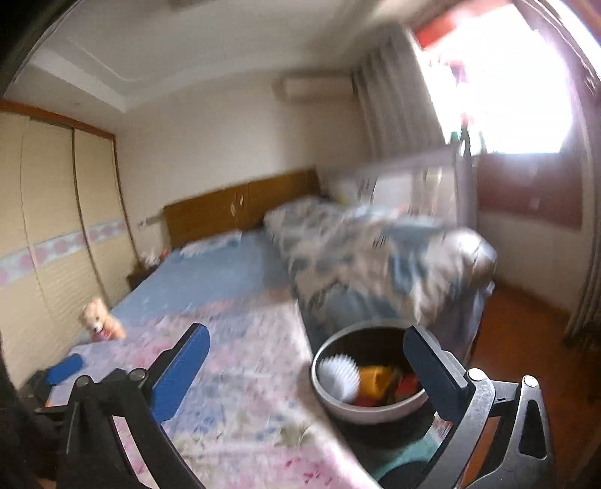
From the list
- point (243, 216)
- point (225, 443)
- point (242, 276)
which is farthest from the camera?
point (243, 216)

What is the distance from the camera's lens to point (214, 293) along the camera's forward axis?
1.03 metres

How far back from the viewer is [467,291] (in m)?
0.53

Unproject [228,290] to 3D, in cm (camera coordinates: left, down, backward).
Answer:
(35.8, 14.8, -102.2)

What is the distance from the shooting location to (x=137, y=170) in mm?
2082

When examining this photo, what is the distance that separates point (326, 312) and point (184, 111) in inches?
109.41

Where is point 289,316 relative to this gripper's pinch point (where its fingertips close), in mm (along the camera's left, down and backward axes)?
(40, 105, -419)

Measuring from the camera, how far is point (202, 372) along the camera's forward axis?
1.263 feet

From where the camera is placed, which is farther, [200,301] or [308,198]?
[308,198]

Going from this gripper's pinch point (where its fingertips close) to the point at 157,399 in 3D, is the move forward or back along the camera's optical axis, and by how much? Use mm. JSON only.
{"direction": "back", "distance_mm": 68}

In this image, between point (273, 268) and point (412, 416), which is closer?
point (412, 416)

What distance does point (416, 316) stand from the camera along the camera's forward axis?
1.557 feet

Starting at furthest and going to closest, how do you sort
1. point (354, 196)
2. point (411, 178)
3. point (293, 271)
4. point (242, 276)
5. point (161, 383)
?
point (354, 196) → point (242, 276) → point (411, 178) → point (293, 271) → point (161, 383)

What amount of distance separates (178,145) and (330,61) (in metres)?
1.99

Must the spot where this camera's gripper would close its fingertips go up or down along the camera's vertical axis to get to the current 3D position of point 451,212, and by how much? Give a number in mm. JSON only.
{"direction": "up", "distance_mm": 227}

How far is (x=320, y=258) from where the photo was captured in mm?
851

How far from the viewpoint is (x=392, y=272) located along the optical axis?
58.5 cm

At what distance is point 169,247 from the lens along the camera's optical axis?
2370 mm

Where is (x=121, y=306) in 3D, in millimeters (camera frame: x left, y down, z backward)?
(1117, 290, -1048)

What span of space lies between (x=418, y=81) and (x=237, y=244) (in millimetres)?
2113

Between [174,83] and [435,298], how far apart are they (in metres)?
3.01

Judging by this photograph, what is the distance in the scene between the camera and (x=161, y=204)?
88.59 inches

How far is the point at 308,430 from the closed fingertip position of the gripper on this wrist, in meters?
0.21

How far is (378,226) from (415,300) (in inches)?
19.47

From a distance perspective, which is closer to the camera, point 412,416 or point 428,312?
point 412,416

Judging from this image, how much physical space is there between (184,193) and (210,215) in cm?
42.5

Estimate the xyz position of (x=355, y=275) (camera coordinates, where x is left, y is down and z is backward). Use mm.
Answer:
(-141, 49, -640)
